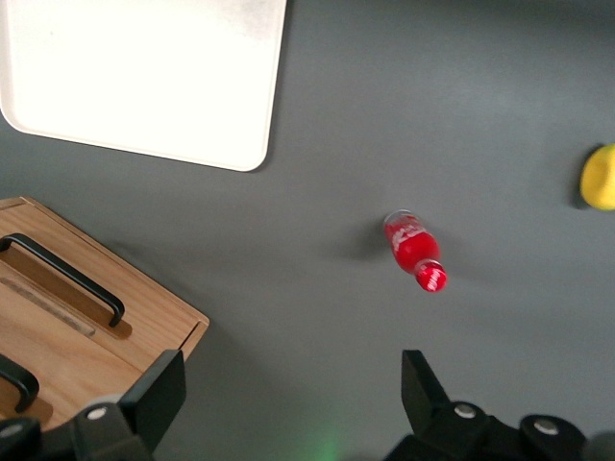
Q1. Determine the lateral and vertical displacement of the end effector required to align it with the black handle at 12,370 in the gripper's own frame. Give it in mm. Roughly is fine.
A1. left: 247 mm, down: 85 mm

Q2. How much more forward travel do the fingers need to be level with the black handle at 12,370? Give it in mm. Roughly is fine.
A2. about 147 mm

